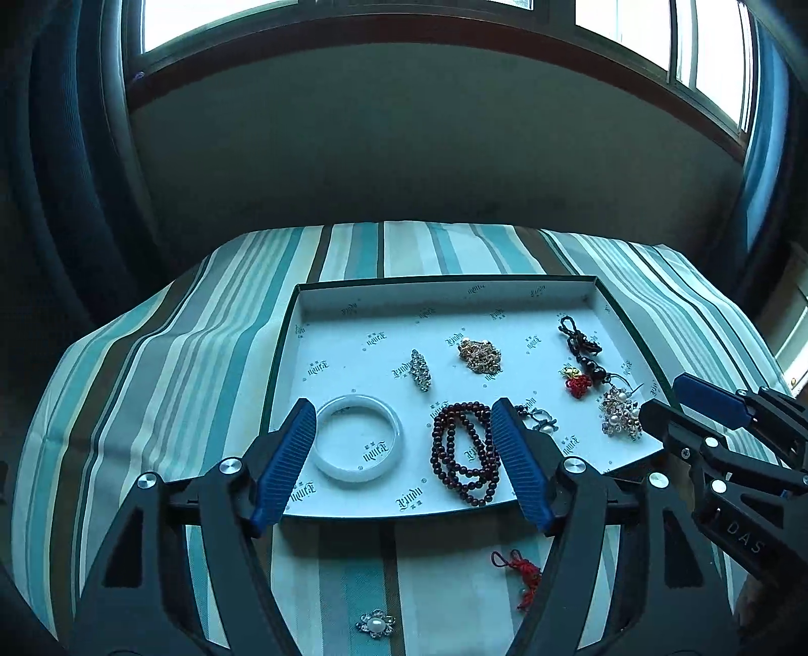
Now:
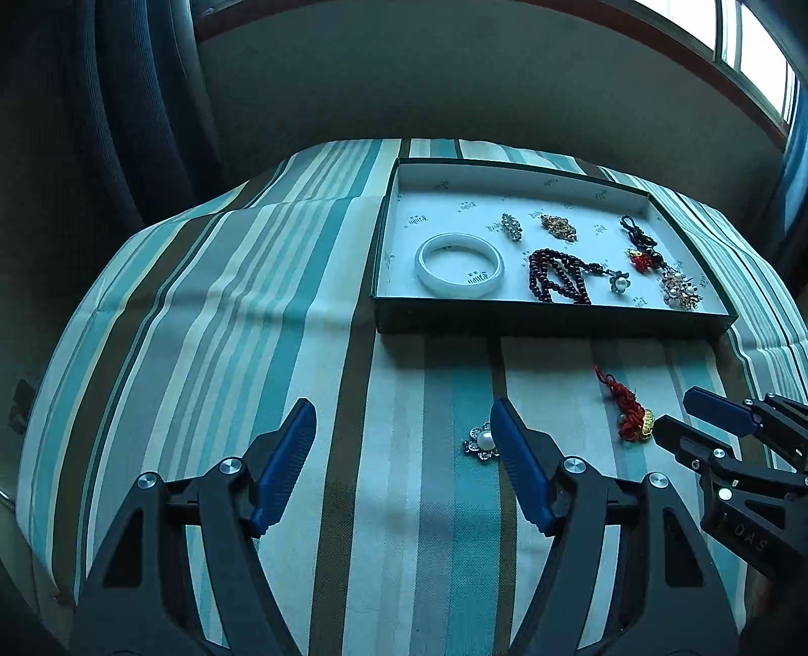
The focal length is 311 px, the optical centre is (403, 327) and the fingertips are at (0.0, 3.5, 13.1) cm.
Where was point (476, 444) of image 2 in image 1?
[367, 626]
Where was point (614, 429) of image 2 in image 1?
[515, 602]
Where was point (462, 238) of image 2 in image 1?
[361, 400]
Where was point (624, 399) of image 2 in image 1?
[528, 576]
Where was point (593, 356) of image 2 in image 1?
[499, 532]
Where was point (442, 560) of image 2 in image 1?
out of view
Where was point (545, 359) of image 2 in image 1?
[442, 542]
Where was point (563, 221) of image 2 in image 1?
[485, 348]
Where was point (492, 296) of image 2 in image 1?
[390, 476]
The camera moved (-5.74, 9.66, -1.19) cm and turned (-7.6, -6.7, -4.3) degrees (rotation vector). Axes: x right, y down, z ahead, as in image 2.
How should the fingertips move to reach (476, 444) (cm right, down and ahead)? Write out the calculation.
In image 1: (367, 626)
Lens distortion: too large to triangulate
Estimated depth ≈ 15.5 cm
Right of the camera ≈ 3.9 cm
Down from the camera ≈ 6.2 cm
From the fingertips = (right, down, depth) - fingertips = (3.9, 6.2, 15.5) - (0.0, 3.5, 13.1) = (3.9, 2.7, 2.4) cm
Between the fingers? no
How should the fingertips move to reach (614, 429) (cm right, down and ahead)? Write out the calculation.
In image 1: (515, 602)
Lens distortion: too large to triangulate
Estimated depth ≈ 15.4 cm
Right of the camera ≈ 13.2 cm
Down from the camera ≈ 6.4 cm
From the fingertips = (right, down, depth) - fingertips = (13.2, 6.4, 15.4) - (0.0, 3.5, 13.1) = (13.2, 2.9, 2.3) cm
Between the fingers? no
